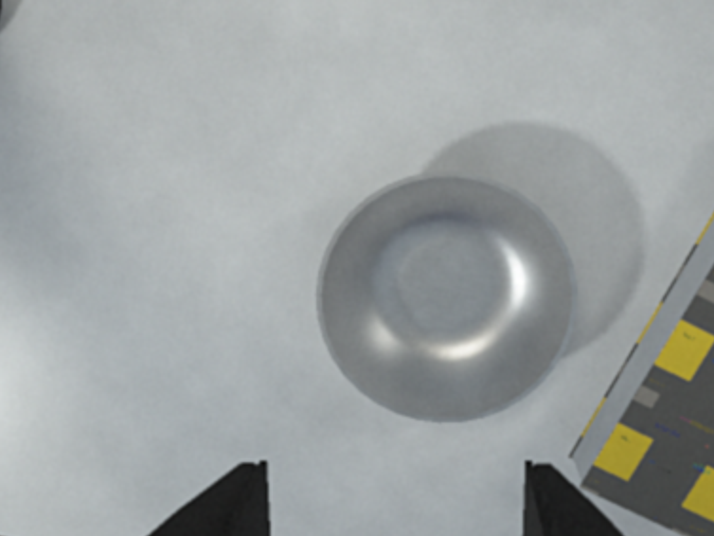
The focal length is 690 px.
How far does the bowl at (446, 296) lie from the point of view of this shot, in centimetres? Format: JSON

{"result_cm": 40.5}

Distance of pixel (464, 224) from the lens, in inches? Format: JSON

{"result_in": 15.5}

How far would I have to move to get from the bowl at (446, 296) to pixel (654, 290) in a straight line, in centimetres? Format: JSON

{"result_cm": 12.5}

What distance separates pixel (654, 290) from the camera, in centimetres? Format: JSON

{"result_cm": 39.3}

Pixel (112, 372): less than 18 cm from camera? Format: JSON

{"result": false}

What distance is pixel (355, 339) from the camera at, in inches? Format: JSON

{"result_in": 15.7}

